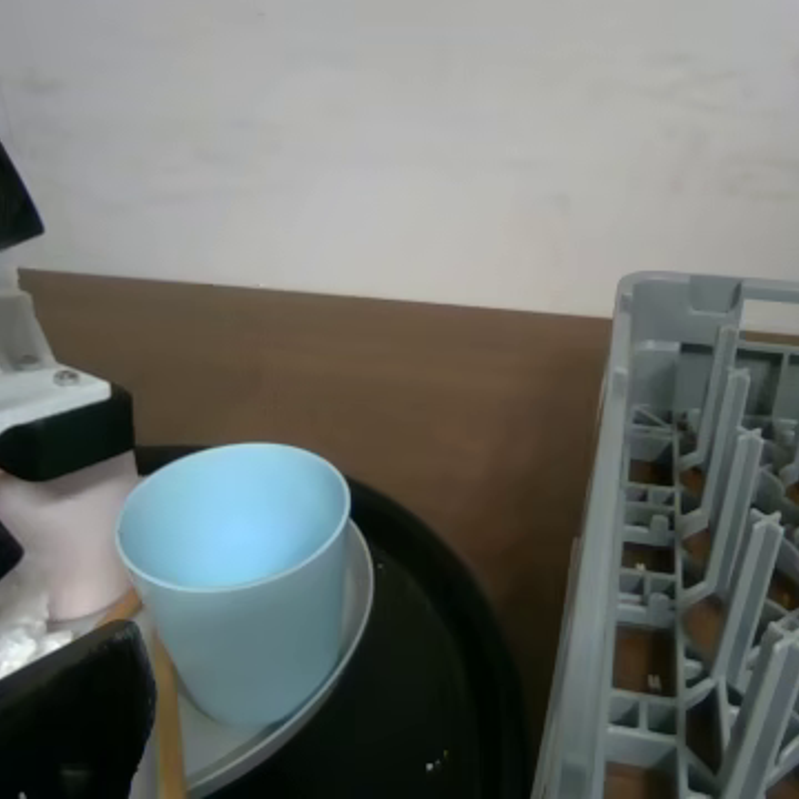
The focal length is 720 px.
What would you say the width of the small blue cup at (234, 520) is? Maybe 6.4 centimeters.
